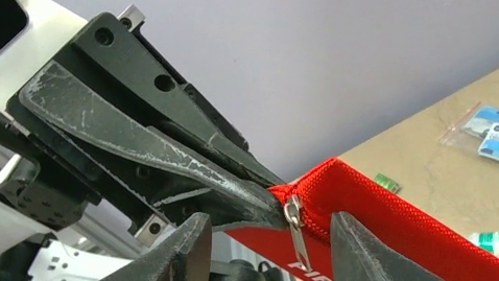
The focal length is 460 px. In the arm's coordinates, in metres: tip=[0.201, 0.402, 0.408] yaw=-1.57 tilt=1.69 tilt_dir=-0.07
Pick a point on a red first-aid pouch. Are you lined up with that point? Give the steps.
Red first-aid pouch: at (333, 189)
Spot straight below the gripper: below the image
Offset right in the image ≈ 0.023 m
Offset up in the image ≈ 0.002 m
Image right, in the arm's axes = (cos(yaw), sin(yaw)) = (cos(-1.57), sin(-1.57)) = (0.001, -1.000)
Image up, in the arm's axes = (-sin(yaw), cos(yaw)) = (1.000, 0.001)
Move = offset right * image right + offset up * image up = 0.023 * (0.001, -1.000) + 0.002 * (1.000, 0.001) = (0.002, -0.023) m
Target = tip + move = (0.201, 0.402) + (0.002, -0.023) = (0.203, 0.379) m
Length of the move = sqrt(0.002^2 + (-0.023)^2) = 0.023 m
Lined up (within 0.02 m)? 0.023 >= 0.02, so no
